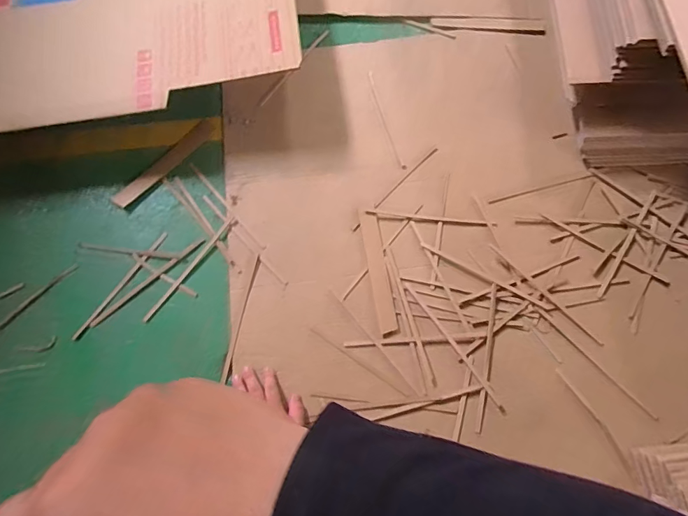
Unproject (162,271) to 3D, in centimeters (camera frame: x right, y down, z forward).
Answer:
(-32.8, 2.5, 74.4)

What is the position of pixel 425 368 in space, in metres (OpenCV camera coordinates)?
(0.133, 0.180, 0.671)

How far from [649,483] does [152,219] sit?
0.921 metres

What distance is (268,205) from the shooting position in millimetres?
773

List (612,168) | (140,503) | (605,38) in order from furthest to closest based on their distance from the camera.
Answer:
(612,168), (605,38), (140,503)

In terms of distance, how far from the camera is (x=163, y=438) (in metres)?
0.142

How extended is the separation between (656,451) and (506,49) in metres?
0.775

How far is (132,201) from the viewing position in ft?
2.570

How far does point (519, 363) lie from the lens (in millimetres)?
665

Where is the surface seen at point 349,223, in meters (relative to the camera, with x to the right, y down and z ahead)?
(0.010, -0.064, 0.755)

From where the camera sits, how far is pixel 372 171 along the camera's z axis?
78.4 centimetres

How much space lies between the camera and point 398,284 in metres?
0.717

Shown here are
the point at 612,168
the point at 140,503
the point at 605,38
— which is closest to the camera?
the point at 140,503

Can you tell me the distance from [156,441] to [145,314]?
2.137ft

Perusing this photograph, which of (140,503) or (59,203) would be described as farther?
(59,203)

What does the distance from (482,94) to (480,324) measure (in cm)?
47.2

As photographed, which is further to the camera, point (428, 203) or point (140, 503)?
point (428, 203)

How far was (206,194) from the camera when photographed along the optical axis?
0.789 metres

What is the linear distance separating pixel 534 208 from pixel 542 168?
8.5 cm

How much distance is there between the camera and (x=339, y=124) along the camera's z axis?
81.9cm

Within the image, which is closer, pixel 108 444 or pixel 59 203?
pixel 108 444

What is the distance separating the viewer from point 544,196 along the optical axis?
762 millimetres

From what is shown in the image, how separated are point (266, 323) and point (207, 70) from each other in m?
0.466
